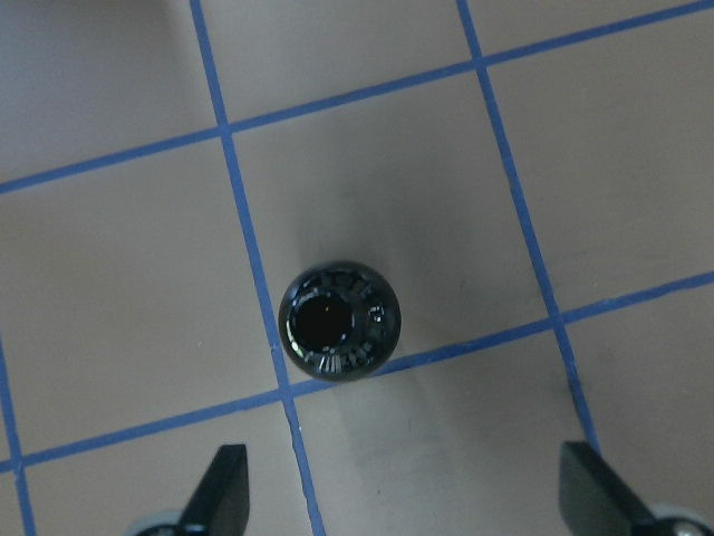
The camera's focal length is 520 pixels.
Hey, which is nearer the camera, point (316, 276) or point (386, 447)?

Point (316, 276)

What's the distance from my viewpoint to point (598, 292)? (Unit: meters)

0.452 metres

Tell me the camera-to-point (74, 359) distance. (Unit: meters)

0.450 metres

